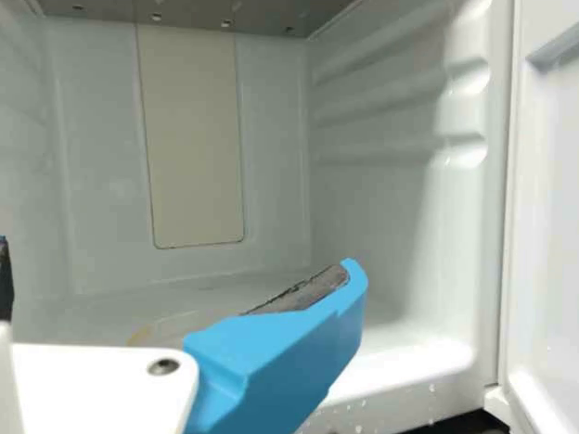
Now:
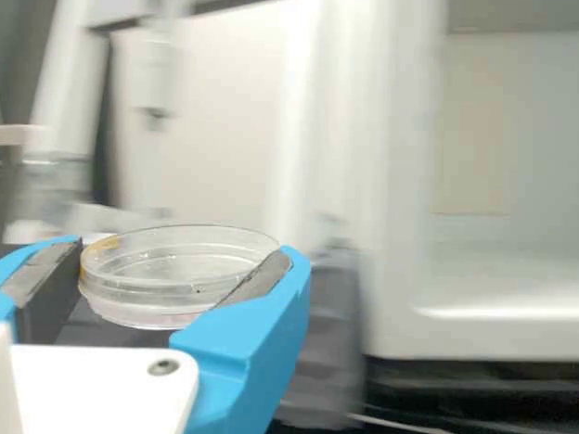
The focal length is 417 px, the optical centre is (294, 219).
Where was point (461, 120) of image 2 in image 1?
[187, 128]
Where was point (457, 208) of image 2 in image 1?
[194, 234]
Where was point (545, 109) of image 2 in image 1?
[277, 118]
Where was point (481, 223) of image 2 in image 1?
[222, 250]
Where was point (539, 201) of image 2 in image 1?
[281, 221]
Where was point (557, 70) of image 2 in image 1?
[286, 73]
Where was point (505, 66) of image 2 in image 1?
[230, 65]
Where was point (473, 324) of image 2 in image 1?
out of view
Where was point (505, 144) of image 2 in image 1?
[239, 157]
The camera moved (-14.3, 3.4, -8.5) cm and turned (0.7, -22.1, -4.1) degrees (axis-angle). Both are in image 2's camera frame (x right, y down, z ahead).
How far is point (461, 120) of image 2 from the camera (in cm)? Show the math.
In image 1: (187, 128)
Lens distortion: small
With the camera's turn undone = (187, 128) rotated by (-0.7, 22.1, 4.1) degrees = (357, 134)
Parallax in x = 357 - 461 = -104 px
Pixels from centre = 357 - 294 = 63 px
Depth = (focal length * move right - pixels from centre * move ahead) / parallax = (417 * (-14.3) - 63 * (-8.5)) / (-104) = (-5963.1 - (-535.5)) / (-104) = -5427.6 / (-104) = 52.2 cm
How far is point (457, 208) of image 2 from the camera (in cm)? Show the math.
In image 1: (194, 234)
Lens distortion: small
With the camera's turn undone = (194, 234) rotated by (-0.7, 22.1, 4.1) degrees = (356, 238)
Parallax in x = 356 - 457 = -101 px
Pixels from centre = 356 - 294 = 62 px
Depth = (focal length * move right - pixels from centre * move ahead) / parallax = (417 * (-14.3) - 62 * (-8.5)) / (-101) = (-5963.1 - (-527)) / (-101) = -5436.1 / (-101) = 53.8 cm
